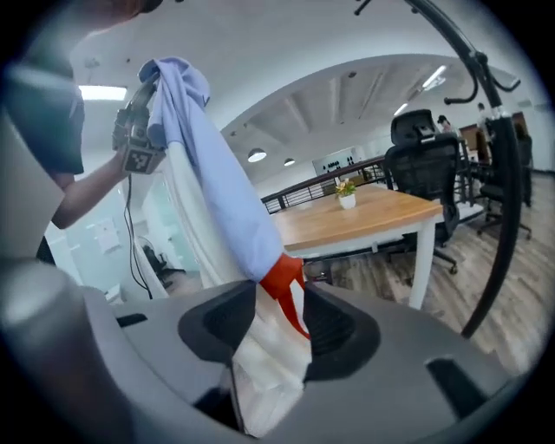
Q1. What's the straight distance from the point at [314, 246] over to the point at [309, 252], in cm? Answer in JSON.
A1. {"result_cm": 4.1}

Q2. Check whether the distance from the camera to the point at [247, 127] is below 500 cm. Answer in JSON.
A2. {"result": true}

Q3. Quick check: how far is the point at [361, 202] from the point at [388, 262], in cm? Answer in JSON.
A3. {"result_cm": 87.1}

